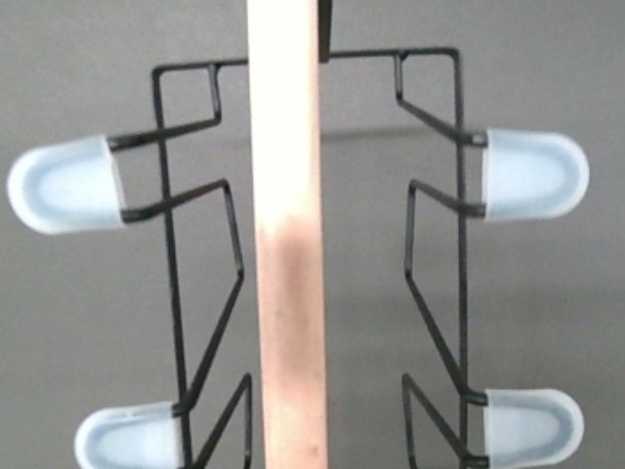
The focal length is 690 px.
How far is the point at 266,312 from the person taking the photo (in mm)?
145

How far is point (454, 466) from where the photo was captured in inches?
18.90

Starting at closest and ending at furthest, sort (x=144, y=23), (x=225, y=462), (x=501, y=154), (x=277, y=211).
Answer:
(x=277, y=211) < (x=501, y=154) < (x=144, y=23) < (x=225, y=462)

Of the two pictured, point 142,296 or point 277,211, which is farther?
point 142,296

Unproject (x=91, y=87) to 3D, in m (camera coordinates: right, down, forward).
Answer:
(-0.143, -0.094, 0.462)

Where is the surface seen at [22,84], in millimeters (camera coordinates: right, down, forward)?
(-188, -96, 464)

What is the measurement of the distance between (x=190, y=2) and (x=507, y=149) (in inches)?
13.40

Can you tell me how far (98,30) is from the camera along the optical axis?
1.504ft

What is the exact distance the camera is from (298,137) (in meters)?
0.142

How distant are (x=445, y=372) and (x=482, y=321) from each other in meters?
0.044

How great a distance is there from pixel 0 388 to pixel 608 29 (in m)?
0.478

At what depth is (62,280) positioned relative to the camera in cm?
47.7

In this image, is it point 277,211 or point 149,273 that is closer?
point 277,211

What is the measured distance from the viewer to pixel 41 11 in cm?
45.9

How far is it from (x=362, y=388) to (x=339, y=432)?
0.037 meters

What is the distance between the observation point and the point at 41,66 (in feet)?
1.517

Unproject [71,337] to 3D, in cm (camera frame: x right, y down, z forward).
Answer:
(-16.8, 7.2, 48.1)

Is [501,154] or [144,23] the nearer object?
[501,154]

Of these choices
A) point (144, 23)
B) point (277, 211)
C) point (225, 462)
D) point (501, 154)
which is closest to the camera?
point (277, 211)

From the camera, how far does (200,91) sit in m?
0.459

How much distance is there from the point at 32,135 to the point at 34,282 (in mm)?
99

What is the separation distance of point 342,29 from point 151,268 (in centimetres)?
20.2

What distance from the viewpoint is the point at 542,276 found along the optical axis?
463 millimetres
